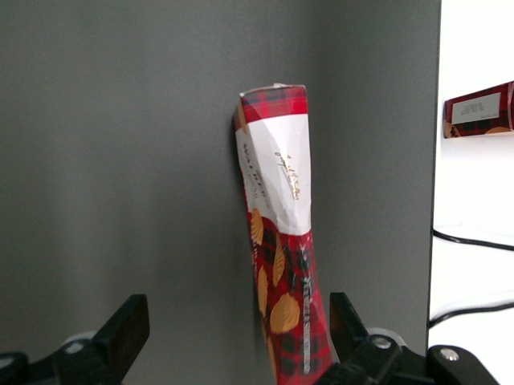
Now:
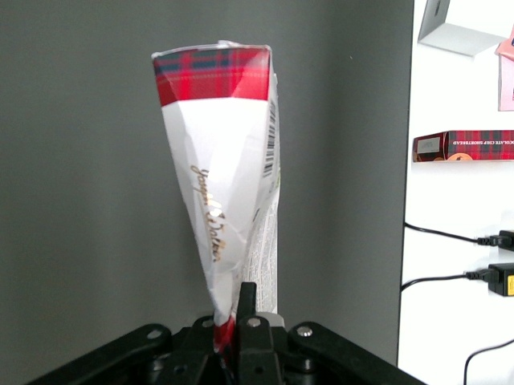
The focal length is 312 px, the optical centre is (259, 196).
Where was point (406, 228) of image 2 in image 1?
[435, 238]
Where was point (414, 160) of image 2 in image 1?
[446, 135]
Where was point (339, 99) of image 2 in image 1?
[329, 41]
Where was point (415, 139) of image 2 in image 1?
[448, 103]
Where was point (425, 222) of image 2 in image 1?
[462, 230]
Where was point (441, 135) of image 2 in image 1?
[503, 90]
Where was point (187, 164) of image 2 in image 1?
moved
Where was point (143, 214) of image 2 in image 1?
[19, 240]
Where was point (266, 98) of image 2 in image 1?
moved
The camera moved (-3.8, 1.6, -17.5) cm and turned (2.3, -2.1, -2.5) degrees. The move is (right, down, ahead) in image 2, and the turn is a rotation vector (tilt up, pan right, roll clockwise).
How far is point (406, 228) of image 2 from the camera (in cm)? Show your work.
In image 1: (435, 238)
Lens distortion: small
With the camera's turn undone = (435, 238) rotated by (-2.3, 2.1, 2.5) degrees = (449, 260)
Parallax in x = 449 - 406 = 43 px
Pixels from centre = 449 - 259 = 190 px
Depth = (focal length × move right - pixels from centre × move ahead) / parallax = (312 × (-3.8) - 190 × (-17.5)) / 43 = (-1185.6 - (-3325)) / 43 = 2139.4 / 43 = 49.8 cm
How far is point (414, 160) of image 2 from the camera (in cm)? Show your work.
In image 1: (446, 135)
Lens distortion: small
With the camera's turn undone = (446, 135) rotated by (-2.3, 2.1, 2.5) degrees = (463, 155)
Parallax in x = 463 - 414 = 49 px
Pixels from centre = 463 - 259 = 204 px
Depth = (focal length × move right - pixels from centre × move ahead) / parallax = (312 × (-3.8) - 204 × (-17.5)) / 49 = (-1185.6 - (-3570)) / 49 = 2384.4 / 49 = 48.7 cm
